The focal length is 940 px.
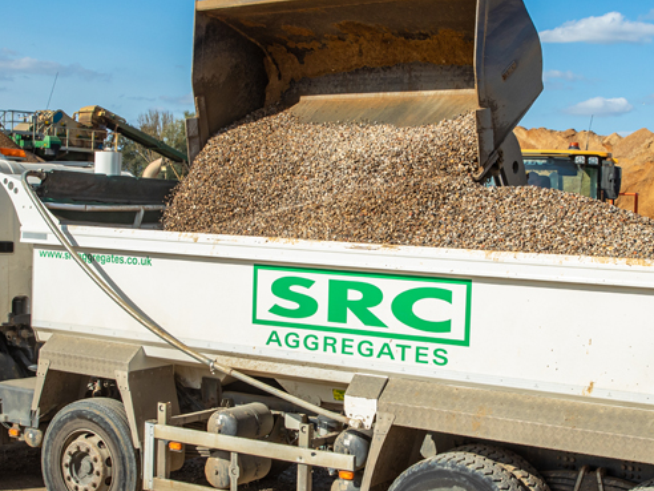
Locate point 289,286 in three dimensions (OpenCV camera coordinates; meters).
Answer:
(-0.20, 0.22, 5.08)

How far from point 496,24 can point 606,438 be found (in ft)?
10.2

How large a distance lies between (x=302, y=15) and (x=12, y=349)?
10.5ft

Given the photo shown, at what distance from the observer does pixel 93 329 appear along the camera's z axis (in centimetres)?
593

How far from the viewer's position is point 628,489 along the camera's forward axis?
4.27 m

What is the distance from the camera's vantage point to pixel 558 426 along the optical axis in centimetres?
421

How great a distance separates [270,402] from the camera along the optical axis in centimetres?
556

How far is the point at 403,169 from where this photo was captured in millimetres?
5956

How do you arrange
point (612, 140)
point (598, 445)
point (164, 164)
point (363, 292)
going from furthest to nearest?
point (612, 140), point (164, 164), point (363, 292), point (598, 445)

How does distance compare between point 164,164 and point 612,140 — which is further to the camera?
point 612,140

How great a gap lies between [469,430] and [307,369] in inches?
40.9

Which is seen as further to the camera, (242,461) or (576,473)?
(242,461)

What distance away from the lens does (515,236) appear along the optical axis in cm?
507

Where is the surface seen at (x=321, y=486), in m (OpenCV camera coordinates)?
(-0.04, 1.79, 6.94)

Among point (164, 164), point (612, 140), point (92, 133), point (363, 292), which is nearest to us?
point (363, 292)

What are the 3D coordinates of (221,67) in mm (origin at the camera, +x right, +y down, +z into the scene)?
(-825, -1394, 7406)

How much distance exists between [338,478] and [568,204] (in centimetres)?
199

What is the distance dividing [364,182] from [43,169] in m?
2.32

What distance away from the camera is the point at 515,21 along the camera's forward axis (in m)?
6.43

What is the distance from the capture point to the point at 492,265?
14.6 feet

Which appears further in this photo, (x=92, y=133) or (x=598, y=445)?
(x=92, y=133)

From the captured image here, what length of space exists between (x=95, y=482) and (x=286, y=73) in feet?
11.7

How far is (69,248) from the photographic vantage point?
19.5 ft
